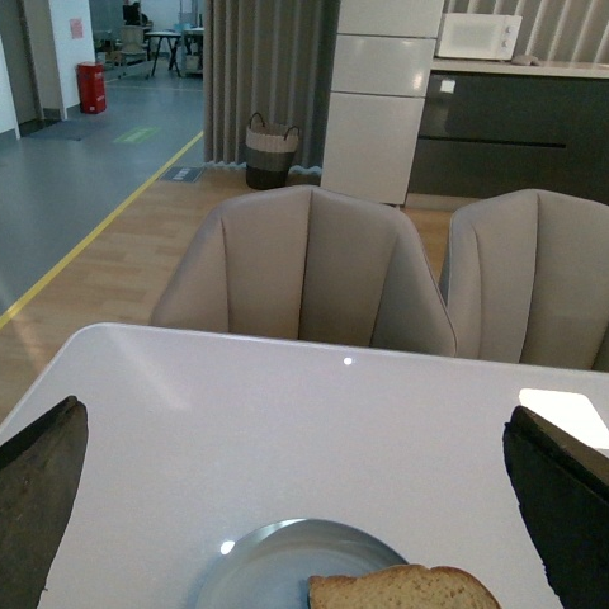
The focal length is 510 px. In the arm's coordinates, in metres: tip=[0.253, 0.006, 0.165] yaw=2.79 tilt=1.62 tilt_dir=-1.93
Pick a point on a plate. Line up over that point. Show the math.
Plate: at (267, 563)
Going straight down, the gripper lands: below the picture
Error right in the picture ≈ 0.020 m
Error up in the picture ≈ 0.207 m
Picture right, in the arm's axes = (cos(yaw), sin(yaw)) = (cos(2.79), sin(2.79)) = (-0.939, 0.344)
Picture up, in the arm's axes = (-sin(yaw), cos(yaw)) = (-0.344, -0.939)
Move = error right × picture right + error up × picture up = 0.020 × (-0.939, 0.344) + 0.207 × (-0.344, -0.939) = (-0.090, -0.187) m
Goal = tip + move = (0.253, 0.006) + (-0.090, -0.187) = (0.163, -0.181) m
Distance to move = √((-0.090)² + (-0.187)²) = 0.208 m
Already lined up (within 0.02 m)? 0.208 ≥ 0.02, so no
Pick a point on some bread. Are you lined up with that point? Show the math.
Bread: at (406, 590)
Going straight down, the gripper lands: below the picture
Error right in the picture ≈ 0.124 m
Error up in the picture ≈ 0.163 m
Picture right, in the arm's axes = (cos(yaw), sin(yaw)) = (cos(2.79), sin(2.79)) = (-0.939, 0.344)
Picture up, in the arm's axes = (-sin(yaw), cos(yaw)) = (-0.344, -0.939)
Move = error right × picture right + error up × picture up = 0.124 × (-0.939, 0.344) + 0.163 × (-0.344, -0.939) = (-0.173, -0.110) m
Goal = tip + move = (0.253, 0.006) + (-0.173, -0.110) = (0.080, -0.104) m
Distance to move = √((-0.173)² + (-0.110)²) = 0.205 m
Lined up (within 0.02 m)? 0.205 ≥ 0.02, so no
